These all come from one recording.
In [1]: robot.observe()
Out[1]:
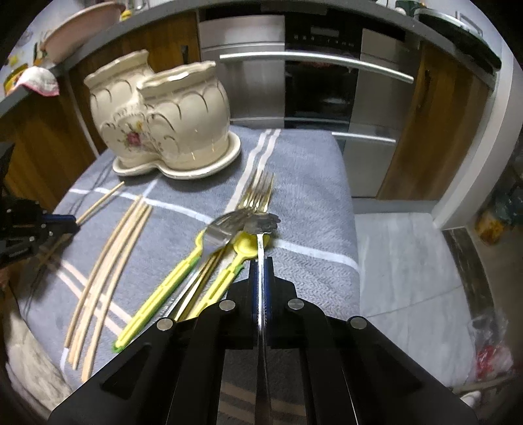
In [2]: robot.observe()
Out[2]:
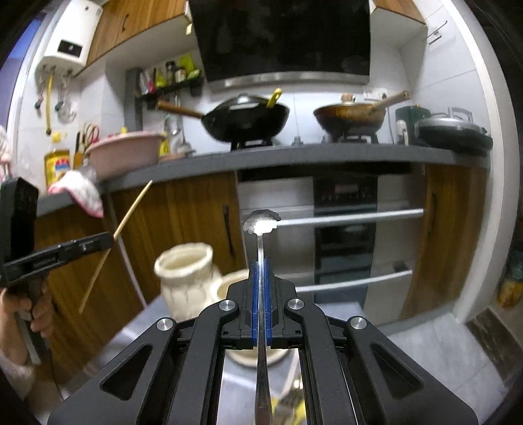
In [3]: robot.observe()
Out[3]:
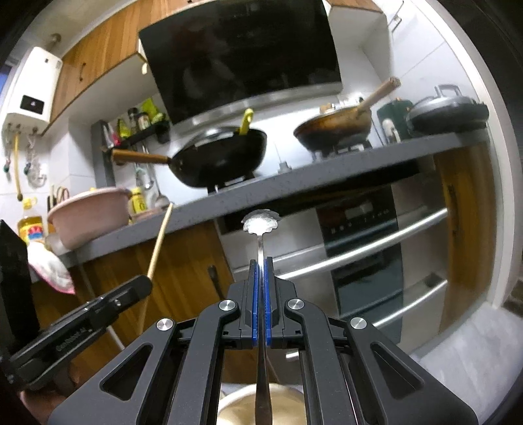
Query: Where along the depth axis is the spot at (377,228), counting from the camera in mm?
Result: 397 mm.
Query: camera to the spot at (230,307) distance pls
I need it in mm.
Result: 79 mm.
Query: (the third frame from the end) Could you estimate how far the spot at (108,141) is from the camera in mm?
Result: 170 mm.
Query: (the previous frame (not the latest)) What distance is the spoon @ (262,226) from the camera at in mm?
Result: 147 mm.
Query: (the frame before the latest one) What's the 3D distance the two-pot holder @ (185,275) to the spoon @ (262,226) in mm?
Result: 130 mm.
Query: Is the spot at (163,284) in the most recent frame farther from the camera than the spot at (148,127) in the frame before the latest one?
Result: Nope.
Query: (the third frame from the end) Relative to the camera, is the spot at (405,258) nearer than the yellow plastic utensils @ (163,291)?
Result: Nope.
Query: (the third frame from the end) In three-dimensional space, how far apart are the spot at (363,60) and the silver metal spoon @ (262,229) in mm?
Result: 519 mm.
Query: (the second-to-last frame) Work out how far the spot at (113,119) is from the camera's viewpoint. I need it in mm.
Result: 846 mm.
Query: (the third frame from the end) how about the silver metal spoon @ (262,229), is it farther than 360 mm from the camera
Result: Nope.
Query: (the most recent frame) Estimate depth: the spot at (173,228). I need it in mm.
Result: 372 mm.
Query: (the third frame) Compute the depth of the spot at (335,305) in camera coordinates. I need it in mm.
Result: 413 mm.
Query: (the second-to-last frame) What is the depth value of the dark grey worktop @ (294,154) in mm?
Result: 469 mm.
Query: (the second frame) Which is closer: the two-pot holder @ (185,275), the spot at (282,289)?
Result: The spot at (282,289).
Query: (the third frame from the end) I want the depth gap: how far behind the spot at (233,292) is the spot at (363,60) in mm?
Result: 254 mm.
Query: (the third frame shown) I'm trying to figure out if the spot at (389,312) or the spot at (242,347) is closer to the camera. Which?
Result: The spot at (242,347).
